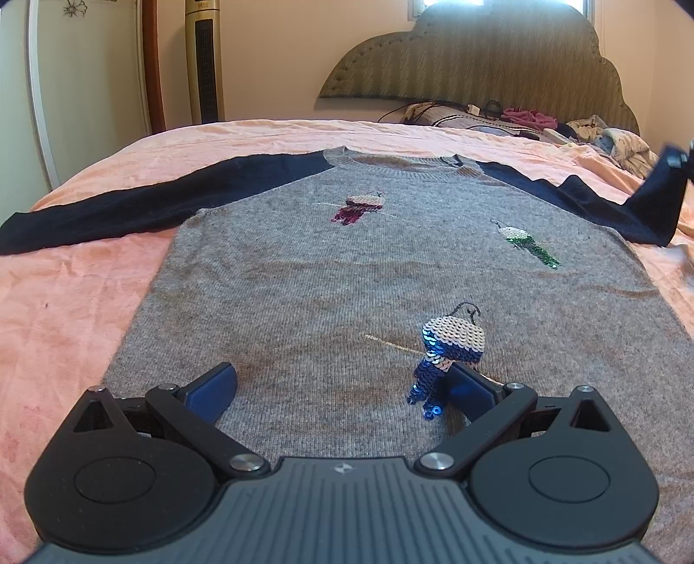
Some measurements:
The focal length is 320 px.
the headboard at pixel (477, 57) observed depth: 1.091 metres.
distance from camera to the pink bed at pixel (65, 313): 0.165 metres.
depth to the blue sequin bird at pixel (446, 352): 0.154 metres.
the surface at (84, 345) distance from viewpoint: 0.148 metres.
farther item, the surface at (427, 110) vs the grey sweater at pixel (347, 277): The surface at (427, 110).
the surface at (430, 38) camera depth: 1.046 metres.
